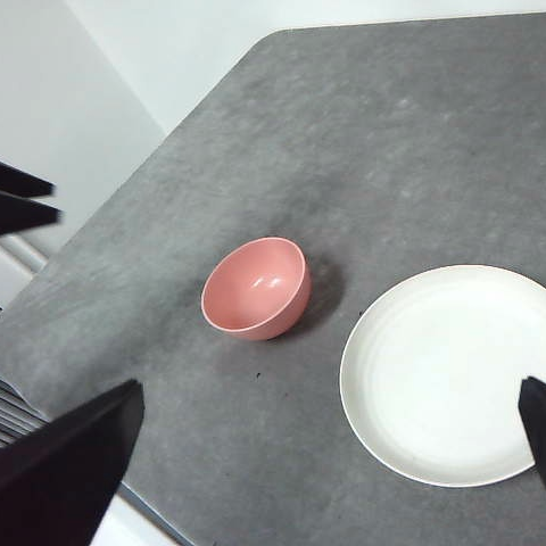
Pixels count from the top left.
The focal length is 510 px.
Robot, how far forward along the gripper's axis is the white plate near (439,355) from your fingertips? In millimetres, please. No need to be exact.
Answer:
about 296 mm
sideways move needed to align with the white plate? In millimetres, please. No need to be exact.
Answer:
right: 97 mm
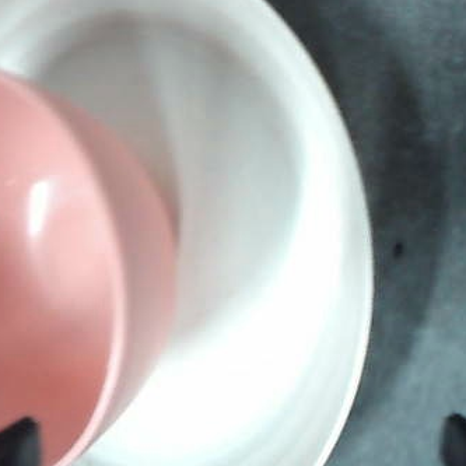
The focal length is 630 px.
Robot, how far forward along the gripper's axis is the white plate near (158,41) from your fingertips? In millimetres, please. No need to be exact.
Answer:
about 116 mm
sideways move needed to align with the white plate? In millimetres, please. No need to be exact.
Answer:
left: 27 mm
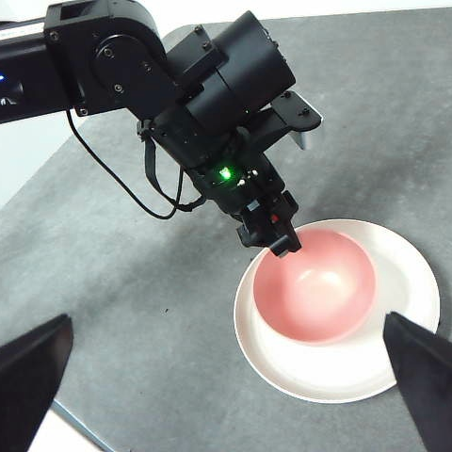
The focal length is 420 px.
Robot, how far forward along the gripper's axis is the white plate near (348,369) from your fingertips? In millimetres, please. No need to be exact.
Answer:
about 221 mm
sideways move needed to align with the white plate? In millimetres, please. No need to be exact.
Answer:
right: 114 mm
